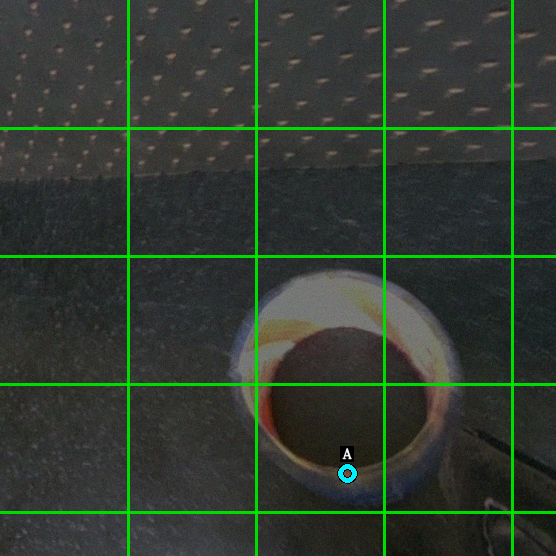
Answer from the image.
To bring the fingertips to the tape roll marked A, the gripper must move 4.9cm to the right, 7.7cm down and 5.9cm forward.
